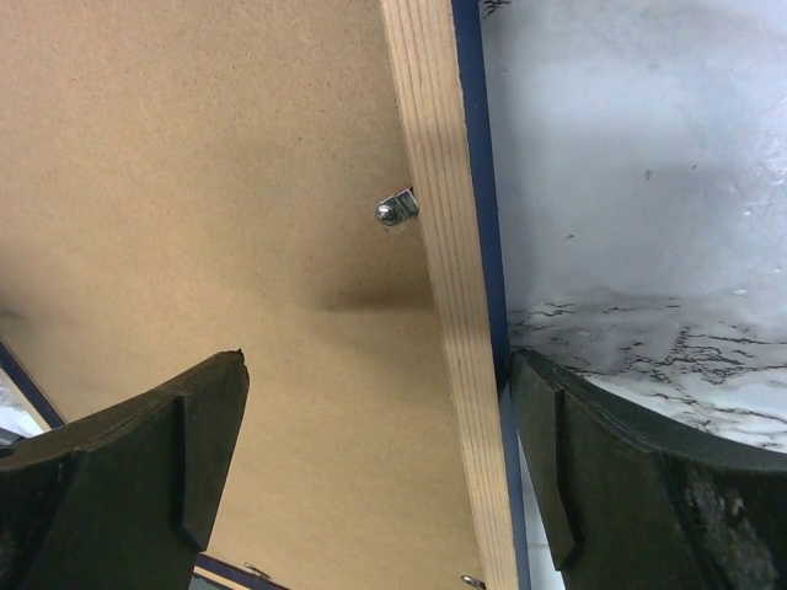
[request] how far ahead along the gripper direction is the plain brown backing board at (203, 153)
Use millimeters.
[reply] 55 millimetres
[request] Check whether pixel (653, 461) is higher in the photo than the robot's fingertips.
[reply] no
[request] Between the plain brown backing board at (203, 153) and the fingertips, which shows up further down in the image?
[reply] the fingertips
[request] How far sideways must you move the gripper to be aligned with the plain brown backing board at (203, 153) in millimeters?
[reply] left by 56 millimetres
